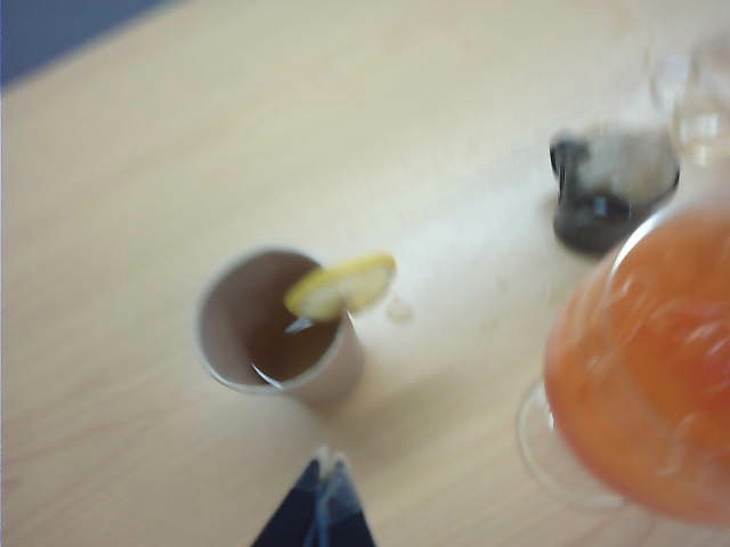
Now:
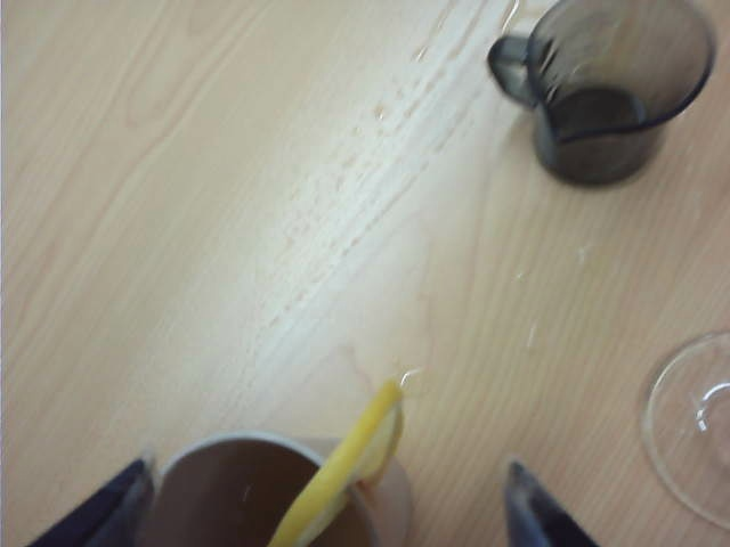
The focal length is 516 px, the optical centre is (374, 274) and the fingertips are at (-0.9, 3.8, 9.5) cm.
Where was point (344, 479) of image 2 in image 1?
[341, 280]
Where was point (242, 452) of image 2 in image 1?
[292, 273]
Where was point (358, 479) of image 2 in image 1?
[348, 297]
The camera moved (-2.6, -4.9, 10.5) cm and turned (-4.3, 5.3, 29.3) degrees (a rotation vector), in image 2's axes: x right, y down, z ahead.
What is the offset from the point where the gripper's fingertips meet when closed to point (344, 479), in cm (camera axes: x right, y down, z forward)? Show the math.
Match in image 1: (341, 280)
Lens distortion: small
Corrected for the turn = (341, 280) rotated by (4.3, -5.3, -29.3) degrees = (292, 270)
Parallax in y = 270 − 479 = -209 px
Pixels from centre = 270 − 274 = -4 px
Depth = (focal length × move down − pixels from centre × move ahead) ÷ parallax = (516 × (-4.9) − (-4) × 10.5) ÷ (-209) = (-2528.4 − (-42)) ÷ (-209) = -2486.4 ÷ (-209) = 11.9 cm
Right of the camera = (x − centre x) × depth ÷ focal length = (344 − 374) × 11.9 ÷ 516 = -0.7 cm
Down from the camera = (y − centre y) × depth ÷ focal length = (479 − 274) × 11.9 ÷ 516 = 4.7 cm
Offset = (right, down, depth) − fingertips = (-0.7, 4.7, 11.9) − (-0.9, 3.8, 9.5) = (0.2, 0.9, 2.4) cm
Would closing now pinch that exact spot? no
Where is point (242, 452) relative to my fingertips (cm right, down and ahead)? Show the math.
Match in image 1: (292, 273)
Lens distortion: small
Corrected for the turn = (292, 273) rotated by (4.3, -5.3, -29.3) degrees = (245, 289)
Parallax in y = 289 − 452 = -163 px
Pixels from centre = 289 − 274 = 15 px
Depth = (focal length × move down − pixels from centre × move ahead) ÷ parallax = (516 × (-4.9) − 15 × 10.5) ÷ (-163) = (-2528.4 − 157.5) ÷ (-163) = -2685.9 ÷ (-163) = 16.5 cm
Right of the camera = (x − centre x) × depth ÷ focal length = (242 − 374) × 16.5 ÷ 516 = -4.2 cm
Down from the camera = (y − centre y) × depth ÷ focal length = (452 − 274) × 16.5 ÷ 516 = 5.7 cm
Offset = (right, down, depth) − fingertips = (-4.2, 5.7, 16.5) − (-0.9, 3.8, 9.5) = (-3.3, 1.9, 7.0) cm
Would closing now pinch that exact spot? no
